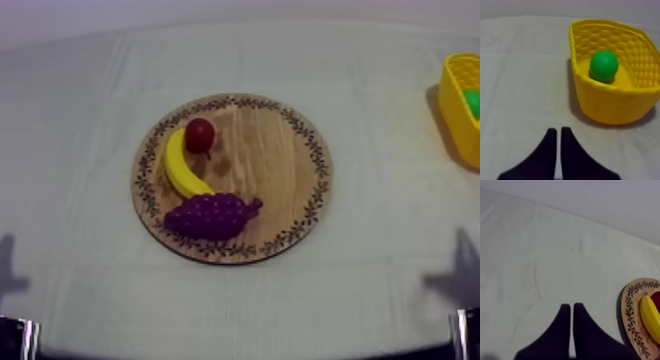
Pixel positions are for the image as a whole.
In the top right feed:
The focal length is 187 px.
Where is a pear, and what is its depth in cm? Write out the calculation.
Location: (603, 65)
Edge pixels: (590, 61), (617, 70)
Span in pixels = √((617 − 590)² + (70 − 61)²) = 28 px
Physical span ≈ 5.8 cm
Distance from the camera = focal length × physical span / span in pixels = 187 × 5.8 / 28 = 38.7 cm
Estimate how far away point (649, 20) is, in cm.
60.2
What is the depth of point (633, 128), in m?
0.320
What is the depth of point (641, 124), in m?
0.328
